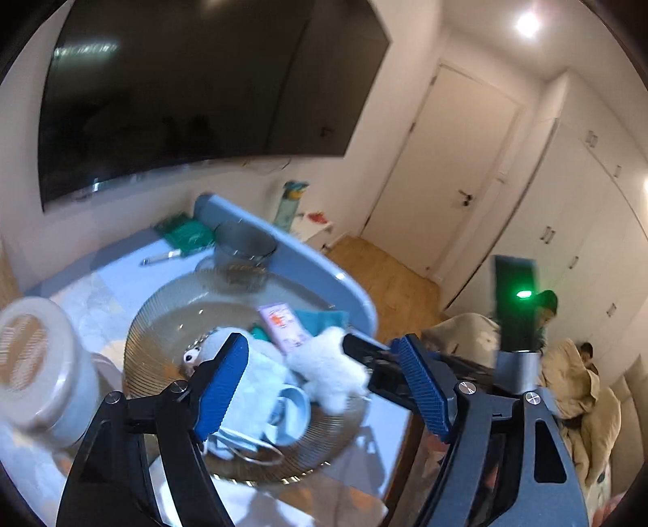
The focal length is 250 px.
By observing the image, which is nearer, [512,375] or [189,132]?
[512,375]

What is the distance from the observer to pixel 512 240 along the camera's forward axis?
4.645ft

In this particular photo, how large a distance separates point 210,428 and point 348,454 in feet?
0.83

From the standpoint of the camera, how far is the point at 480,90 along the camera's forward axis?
4.753 ft

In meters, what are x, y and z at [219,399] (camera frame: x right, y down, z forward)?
(-0.039, 0.050, 0.082)

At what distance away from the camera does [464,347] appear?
1076mm

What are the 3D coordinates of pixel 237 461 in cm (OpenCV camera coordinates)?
(-7.6, 17.4, 16.9)

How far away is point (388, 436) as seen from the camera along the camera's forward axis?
0.912ft

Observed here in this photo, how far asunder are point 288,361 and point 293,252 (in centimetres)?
20.8

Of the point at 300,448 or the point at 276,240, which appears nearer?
the point at 300,448

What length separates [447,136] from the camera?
1811 mm

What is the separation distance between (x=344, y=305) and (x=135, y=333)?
0.33m

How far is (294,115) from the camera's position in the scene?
49.3 centimetres

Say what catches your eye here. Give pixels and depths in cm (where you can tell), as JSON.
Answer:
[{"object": "ribbed glass bowl", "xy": [162, 308]}, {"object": "white-lidded jar", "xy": [37, 357]}, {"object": "person", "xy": [583, 353]}, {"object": "pale blue face mask", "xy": [259, 381], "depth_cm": 20.5}, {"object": "white plush toy", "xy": [328, 369], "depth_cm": 25.7}]

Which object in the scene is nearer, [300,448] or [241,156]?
[300,448]

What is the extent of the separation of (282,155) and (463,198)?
2054mm

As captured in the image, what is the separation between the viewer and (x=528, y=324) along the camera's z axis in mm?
102

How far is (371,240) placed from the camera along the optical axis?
265.2cm
